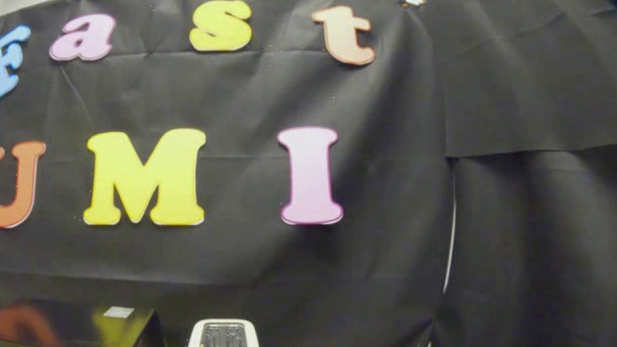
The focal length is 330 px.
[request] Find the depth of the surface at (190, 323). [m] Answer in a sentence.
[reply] Looking through the camera, the surface at (190, 323) is about 0.746 m away.
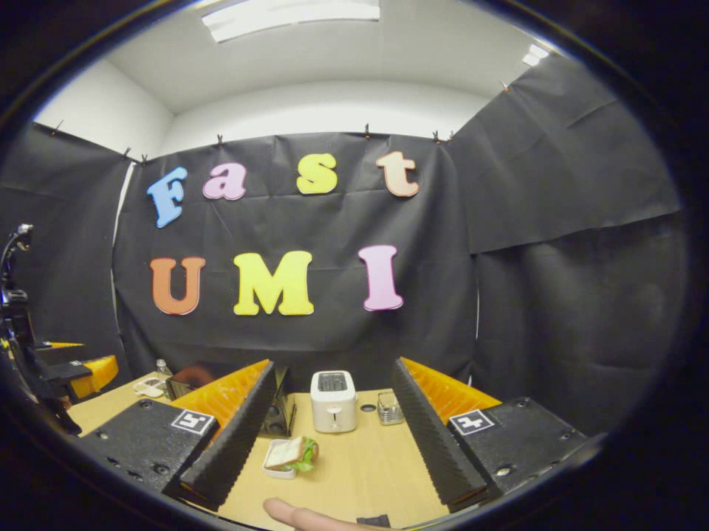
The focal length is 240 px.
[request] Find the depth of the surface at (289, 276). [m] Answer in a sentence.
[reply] Looking through the camera, the surface at (289, 276) is about 0.995 m away.
